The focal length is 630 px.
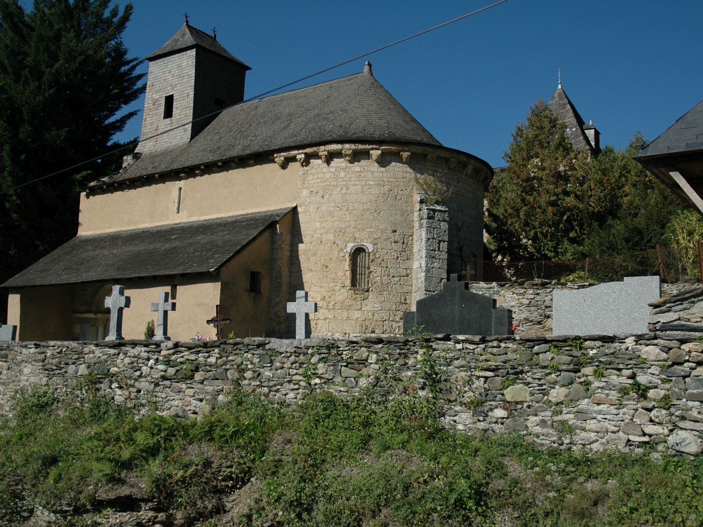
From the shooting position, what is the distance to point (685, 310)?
6.90 meters

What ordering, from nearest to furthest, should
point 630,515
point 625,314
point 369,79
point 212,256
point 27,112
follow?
1. point 630,515
2. point 625,314
3. point 212,256
4. point 369,79
5. point 27,112

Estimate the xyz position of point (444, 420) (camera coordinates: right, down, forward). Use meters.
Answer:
(1.23, 2.09, 8.39)

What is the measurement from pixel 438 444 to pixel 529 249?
1409cm

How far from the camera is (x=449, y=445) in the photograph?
7.83 metres

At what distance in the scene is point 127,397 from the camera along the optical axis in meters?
11.3

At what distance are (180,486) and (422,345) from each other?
375cm

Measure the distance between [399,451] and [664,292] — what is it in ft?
21.8

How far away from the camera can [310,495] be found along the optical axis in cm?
769

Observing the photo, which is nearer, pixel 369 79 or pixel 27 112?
pixel 369 79

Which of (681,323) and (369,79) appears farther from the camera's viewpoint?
(369,79)

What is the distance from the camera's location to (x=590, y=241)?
1825cm

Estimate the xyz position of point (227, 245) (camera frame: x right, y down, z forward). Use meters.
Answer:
(-2.98, -0.43, 15.28)

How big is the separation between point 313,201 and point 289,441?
27.1ft

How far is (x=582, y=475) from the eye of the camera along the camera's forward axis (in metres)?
6.86

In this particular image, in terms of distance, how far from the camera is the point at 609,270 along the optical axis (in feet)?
52.0

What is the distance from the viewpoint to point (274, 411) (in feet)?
31.1

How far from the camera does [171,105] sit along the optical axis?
74.2 feet

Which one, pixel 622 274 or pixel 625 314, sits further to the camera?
pixel 622 274

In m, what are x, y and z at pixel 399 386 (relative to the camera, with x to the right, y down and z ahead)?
(0.67, 1.73, 8.87)

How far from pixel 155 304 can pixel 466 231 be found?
834 centimetres

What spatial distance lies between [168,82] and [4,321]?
10.8 meters

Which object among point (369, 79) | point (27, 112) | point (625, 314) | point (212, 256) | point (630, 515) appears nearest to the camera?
point (630, 515)
